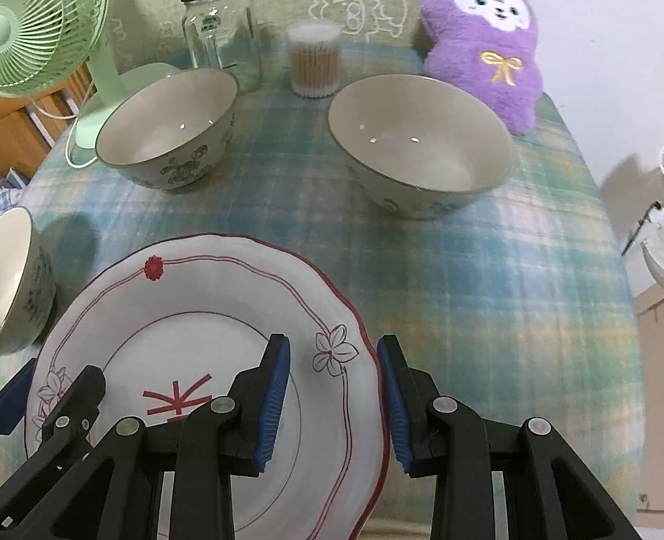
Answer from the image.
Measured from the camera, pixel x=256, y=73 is 29.8 centimetres away.
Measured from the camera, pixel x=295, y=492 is 10.1 centimetres away.
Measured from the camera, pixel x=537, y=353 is 18.5 centimetres away.
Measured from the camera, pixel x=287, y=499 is 10.1 centimetres away.
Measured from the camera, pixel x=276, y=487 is 10.8 centimetres away.
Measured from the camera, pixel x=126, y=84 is 31.1 centimetres away.
